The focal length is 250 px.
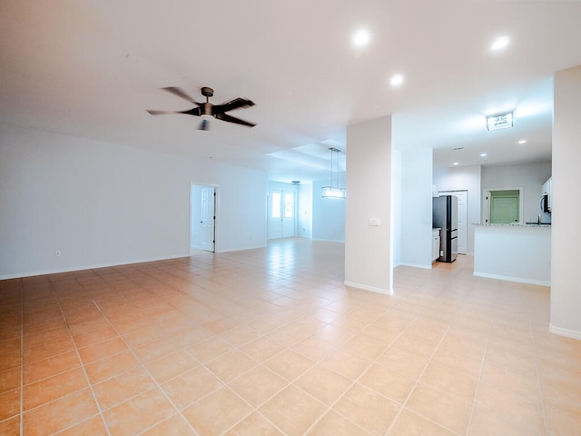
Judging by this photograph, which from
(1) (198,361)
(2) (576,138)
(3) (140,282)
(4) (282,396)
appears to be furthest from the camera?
(3) (140,282)

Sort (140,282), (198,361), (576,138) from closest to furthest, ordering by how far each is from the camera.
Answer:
1. (198,361)
2. (576,138)
3. (140,282)

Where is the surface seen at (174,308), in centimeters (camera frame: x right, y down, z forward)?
(-154, 120, 328)

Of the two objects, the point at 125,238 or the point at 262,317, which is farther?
the point at 125,238

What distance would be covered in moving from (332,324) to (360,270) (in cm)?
154

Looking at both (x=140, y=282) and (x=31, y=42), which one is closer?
(x=31, y=42)

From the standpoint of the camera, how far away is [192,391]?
177 centimetres

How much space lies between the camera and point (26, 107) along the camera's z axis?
12.2ft

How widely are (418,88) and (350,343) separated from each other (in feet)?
9.95

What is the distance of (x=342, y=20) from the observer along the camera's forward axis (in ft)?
6.50

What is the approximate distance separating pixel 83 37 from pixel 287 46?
1833 millimetres

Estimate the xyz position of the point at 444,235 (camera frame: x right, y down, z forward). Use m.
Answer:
(4.14, 0.48, 6.66)

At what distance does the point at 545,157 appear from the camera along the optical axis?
6590mm

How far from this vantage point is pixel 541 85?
292cm

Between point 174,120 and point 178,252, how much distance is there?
3.92 meters

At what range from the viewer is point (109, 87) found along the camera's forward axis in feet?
10.2

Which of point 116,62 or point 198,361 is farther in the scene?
point 116,62

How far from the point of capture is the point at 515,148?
18.9ft

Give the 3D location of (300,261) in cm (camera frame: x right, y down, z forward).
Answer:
(25, 115, 660)

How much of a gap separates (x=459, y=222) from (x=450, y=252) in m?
1.81

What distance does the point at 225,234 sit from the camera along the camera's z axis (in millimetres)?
7973

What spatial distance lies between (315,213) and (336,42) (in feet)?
31.9

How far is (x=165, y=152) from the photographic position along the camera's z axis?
6.45 meters
